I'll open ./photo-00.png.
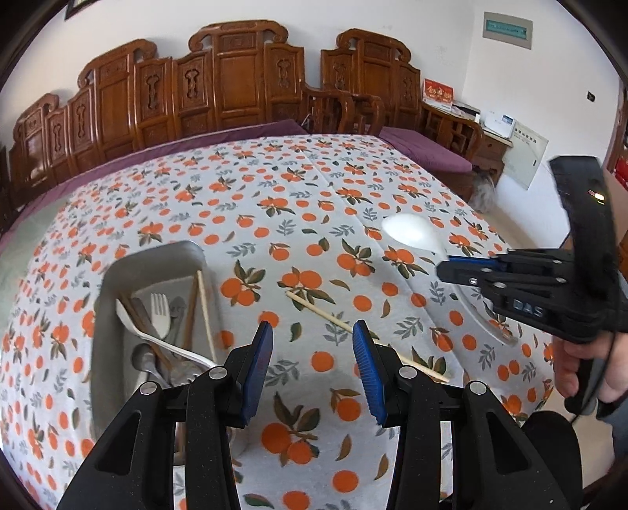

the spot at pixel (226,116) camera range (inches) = 39.7
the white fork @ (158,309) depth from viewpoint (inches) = 8.2
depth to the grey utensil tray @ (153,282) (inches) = 9.5
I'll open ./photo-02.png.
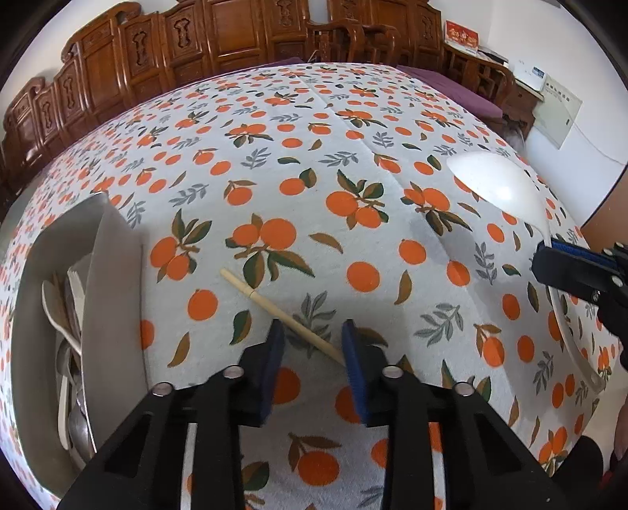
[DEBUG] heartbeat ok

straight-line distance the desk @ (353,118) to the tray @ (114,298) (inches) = 12.0
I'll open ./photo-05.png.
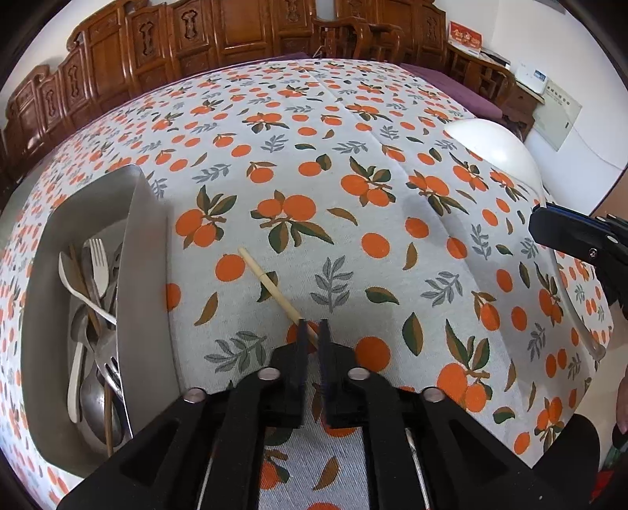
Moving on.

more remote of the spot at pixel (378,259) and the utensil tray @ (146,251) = spot at pixel (378,259)
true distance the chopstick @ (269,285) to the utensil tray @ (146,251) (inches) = 3.3
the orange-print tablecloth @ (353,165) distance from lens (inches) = 8.3
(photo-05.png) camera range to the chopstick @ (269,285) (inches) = 5.9
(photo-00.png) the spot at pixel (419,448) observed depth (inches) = 1.7
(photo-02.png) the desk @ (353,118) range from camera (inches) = 10.1
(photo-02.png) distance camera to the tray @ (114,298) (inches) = 4.1
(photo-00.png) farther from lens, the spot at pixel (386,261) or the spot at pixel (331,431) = spot at pixel (386,261)
